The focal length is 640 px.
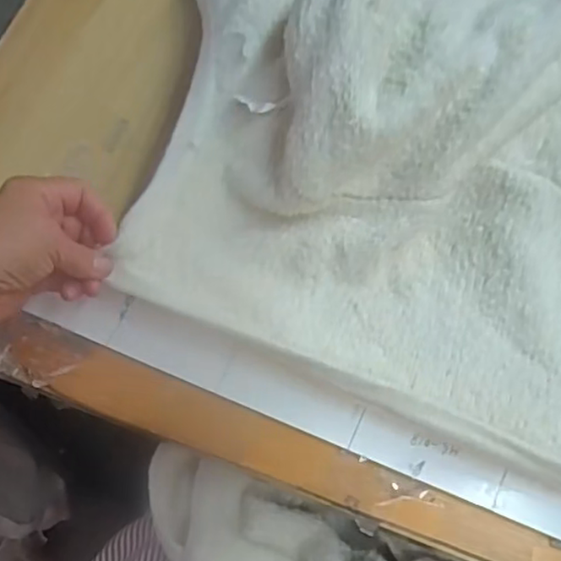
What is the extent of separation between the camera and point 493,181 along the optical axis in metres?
0.50

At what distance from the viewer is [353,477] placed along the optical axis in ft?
1.39

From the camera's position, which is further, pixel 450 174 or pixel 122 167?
pixel 122 167

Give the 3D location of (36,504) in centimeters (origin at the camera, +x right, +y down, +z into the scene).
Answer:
(-40.3, 36.9, 96.8)

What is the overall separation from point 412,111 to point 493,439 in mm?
211

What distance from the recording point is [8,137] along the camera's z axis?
0.54 m

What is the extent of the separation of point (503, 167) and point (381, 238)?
98mm

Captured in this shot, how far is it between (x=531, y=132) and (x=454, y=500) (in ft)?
0.85

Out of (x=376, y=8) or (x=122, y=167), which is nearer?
(x=376, y=8)

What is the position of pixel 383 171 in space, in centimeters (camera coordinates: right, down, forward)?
(6.7, -6.7, 47.8)

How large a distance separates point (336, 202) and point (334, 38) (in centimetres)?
10.0

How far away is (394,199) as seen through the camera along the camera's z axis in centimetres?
47.7

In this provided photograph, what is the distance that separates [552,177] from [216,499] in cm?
33.5

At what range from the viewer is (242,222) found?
0.48m

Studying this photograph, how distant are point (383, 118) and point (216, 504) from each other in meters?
0.29

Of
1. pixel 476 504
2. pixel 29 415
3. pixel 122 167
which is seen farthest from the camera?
pixel 29 415

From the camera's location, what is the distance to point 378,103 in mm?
448

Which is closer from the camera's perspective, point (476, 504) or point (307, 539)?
point (476, 504)

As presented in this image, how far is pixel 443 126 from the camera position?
46.5 centimetres

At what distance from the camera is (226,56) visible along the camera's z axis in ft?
1.66

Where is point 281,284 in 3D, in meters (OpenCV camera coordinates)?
(-0.001, 0.007, 0.468)

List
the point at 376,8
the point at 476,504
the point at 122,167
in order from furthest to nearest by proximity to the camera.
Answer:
the point at 122,167 > the point at 376,8 > the point at 476,504

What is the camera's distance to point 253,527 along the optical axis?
490 mm
